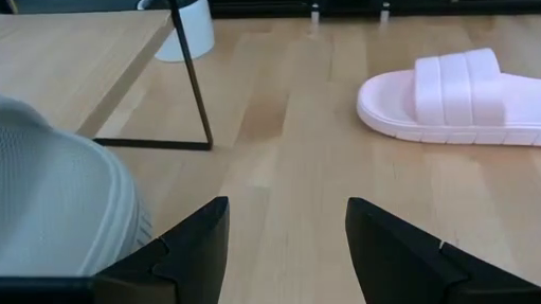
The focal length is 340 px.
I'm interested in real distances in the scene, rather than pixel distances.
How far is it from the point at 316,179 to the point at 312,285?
0.107m

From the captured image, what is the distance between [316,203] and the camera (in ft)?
1.023

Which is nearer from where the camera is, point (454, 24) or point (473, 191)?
point (473, 191)

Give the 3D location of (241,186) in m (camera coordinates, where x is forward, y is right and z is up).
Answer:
(0.334, -0.028, -0.034)

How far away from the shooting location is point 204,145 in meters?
0.378

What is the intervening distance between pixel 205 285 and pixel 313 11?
57.1 cm

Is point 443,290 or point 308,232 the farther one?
point 308,232

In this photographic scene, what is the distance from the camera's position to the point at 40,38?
0.256 metres

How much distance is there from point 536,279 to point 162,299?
0.294 meters

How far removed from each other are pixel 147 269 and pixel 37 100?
0.611ft

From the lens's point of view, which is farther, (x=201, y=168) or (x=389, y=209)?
(x=201, y=168)

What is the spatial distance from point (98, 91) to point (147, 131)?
216 millimetres

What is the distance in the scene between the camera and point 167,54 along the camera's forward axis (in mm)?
518

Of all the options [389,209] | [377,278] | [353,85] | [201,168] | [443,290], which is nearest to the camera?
[443,290]

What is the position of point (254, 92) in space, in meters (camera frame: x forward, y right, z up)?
(0.448, -0.021, 0.077)

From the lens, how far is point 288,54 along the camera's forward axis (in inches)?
20.17

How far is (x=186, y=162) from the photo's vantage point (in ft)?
1.194

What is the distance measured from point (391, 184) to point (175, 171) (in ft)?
0.704

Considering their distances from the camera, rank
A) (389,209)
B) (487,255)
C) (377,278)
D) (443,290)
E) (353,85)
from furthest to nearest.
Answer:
(353,85) > (389,209) > (487,255) > (377,278) > (443,290)

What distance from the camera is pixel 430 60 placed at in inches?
14.48

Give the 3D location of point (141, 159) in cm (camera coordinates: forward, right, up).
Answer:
(37.4, -14.3, -0.8)

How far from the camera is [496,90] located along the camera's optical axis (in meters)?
0.309

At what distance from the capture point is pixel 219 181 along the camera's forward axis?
0.341 metres
